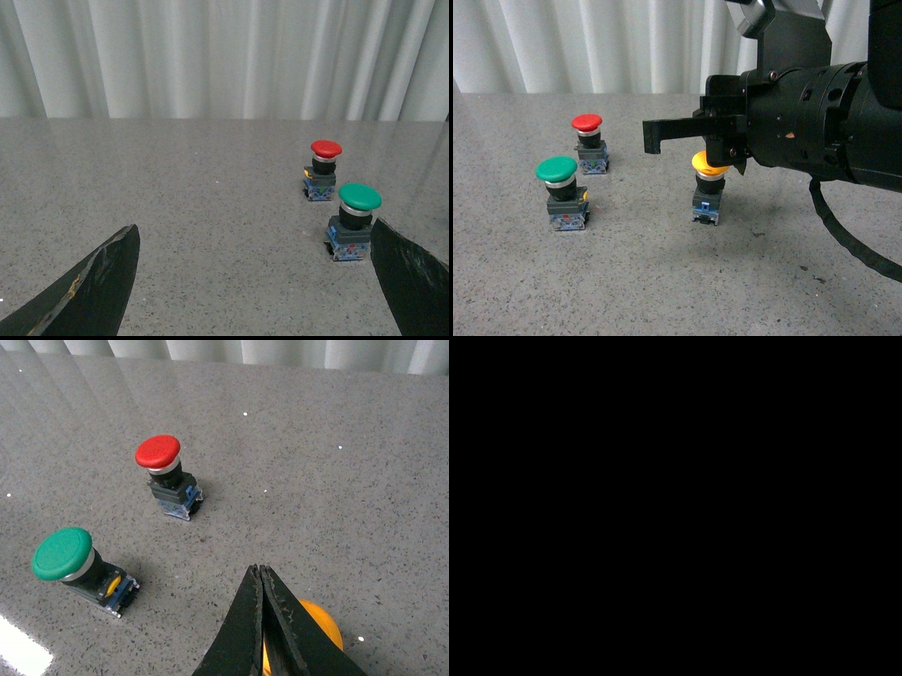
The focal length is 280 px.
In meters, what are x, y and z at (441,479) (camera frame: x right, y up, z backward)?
(0.195, 0.025, -0.251)

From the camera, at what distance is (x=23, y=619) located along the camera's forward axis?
23.7 centimetres

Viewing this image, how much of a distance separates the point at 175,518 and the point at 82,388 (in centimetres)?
41.3

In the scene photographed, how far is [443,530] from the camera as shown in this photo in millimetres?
220

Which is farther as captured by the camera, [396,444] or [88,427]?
[88,427]

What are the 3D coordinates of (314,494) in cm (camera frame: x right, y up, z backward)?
(8.5, 1.2, -26.8)

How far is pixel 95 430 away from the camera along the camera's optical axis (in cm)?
42.4

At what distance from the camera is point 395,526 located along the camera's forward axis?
230 mm

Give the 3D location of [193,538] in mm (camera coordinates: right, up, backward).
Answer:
(-28, -28, -260)

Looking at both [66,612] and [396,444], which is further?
[396,444]

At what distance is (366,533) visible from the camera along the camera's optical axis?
231 mm

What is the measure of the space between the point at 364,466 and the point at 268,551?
135 mm

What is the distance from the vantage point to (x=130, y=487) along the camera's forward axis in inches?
12.72

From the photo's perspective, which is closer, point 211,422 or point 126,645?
point 126,645

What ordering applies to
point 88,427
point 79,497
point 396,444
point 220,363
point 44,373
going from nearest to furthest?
1. point 396,444
2. point 79,497
3. point 88,427
4. point 220,363
5. point 44,373

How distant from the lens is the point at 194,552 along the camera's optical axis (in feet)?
0.82

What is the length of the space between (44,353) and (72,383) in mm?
265

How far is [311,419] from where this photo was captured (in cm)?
34.4

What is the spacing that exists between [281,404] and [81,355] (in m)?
0.54

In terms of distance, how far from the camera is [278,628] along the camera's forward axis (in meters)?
0.07

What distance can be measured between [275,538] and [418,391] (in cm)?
27.3

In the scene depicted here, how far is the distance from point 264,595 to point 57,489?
1.128 ft

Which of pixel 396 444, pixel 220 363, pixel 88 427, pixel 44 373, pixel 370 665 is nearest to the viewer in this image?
pixel 370 665
